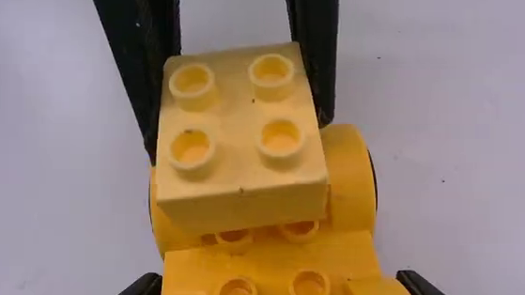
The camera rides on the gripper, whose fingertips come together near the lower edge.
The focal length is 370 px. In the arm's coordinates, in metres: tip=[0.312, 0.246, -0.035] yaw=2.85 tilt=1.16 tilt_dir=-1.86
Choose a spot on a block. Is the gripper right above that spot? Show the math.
Block: pixel (238, 130)
Spot straight below the gripper: (283, 293)
Offset right in the picture ≈ -0.009 m
Offset up in the picture ≈ 0.018 m
Picture right, in the arm's axes = (cos(yaw), sin(yaw)) = (cos(2.85), sin(2.85)) = (-0.958, 0.287)
Picture up, in the arm's axes = (-sin(yaw), cos(yaw)) = (-0.287, -0.958)
Move = offset right × picture right + offset up × picture up = -0.009 × (-0.958, 0.287) + 0.018 × (-0.287, -0.958) = (0.003, -0.020) m
Goal = tip + move = (0.312, 0.246) + (0.003, -0.020) = (0.315, 0.226) m
Length of the move = √(0.003² + (-0.020)²) = 0.02022 m
Lined up (within 0.02 m)? 0.02022 ≥ 0.02, so no
